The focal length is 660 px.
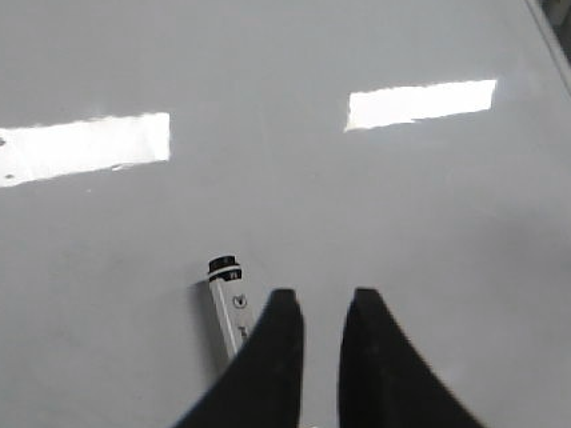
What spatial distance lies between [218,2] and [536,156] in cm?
28.4

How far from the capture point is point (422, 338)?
37.7 cm

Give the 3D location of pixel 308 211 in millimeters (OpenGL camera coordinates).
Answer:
(13, 1, -356)

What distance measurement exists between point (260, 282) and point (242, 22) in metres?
0.149

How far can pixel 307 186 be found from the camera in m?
0.360

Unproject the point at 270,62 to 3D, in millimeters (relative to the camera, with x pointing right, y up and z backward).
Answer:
(-9, 87, -372)

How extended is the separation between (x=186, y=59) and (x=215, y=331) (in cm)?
13.8

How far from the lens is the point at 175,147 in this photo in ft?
1.052

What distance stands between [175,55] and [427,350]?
212mm

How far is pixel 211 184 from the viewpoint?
326mm

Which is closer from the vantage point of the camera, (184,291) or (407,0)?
(184,291)

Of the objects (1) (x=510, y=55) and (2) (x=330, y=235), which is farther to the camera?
(1) (x=510, y=55)

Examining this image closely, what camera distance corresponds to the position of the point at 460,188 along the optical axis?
0.437m

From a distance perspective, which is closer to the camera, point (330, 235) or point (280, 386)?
point (280, 386)

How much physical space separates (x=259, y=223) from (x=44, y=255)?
10.4 cm

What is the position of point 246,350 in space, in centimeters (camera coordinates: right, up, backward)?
(-0.5, -1.8, -9.2)

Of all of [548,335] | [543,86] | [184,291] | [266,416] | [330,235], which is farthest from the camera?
[543,86]

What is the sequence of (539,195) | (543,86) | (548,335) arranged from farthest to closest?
1. (543,86)
2. (539,195)
3. (548,335)

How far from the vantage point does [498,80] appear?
507mm

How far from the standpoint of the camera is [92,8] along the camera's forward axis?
31.7cm

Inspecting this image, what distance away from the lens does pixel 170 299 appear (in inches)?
11.79

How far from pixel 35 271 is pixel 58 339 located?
1.10 inches

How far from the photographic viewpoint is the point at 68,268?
27.9cm
